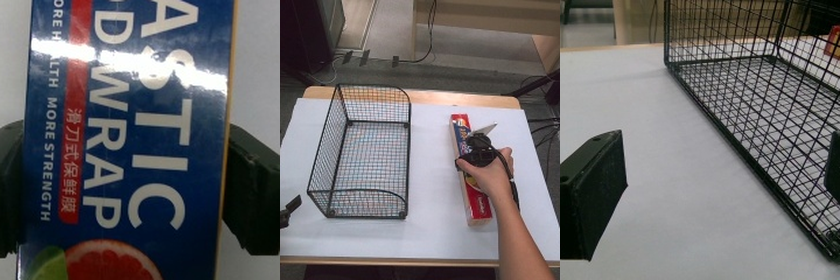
In the actual world, the box near (133, 103) is how far from point (7, 129)? [mm] A rough figure will do. Just the number.
Answer:
38
What is the Euclidean distance between point (268, 133) and point (89, 41)? [mm] A rough figure will do. Just the number.
Answer:
89
Given 50 mm, is the box near (133, 103) nearer the camera than that? (Y/N)
Answer:
N
Find the depth of point (72, 106). [mm] A rough figure will do. Just the number.
Answer:
71
What distance is point (233, 127) from the camera at? [mm] A rough figure will do. Just the number.
Answer:
91
need distance point (72, 127) to point (233, 127)
[mm] A rough figure will do. Just the number.
Answer:
48
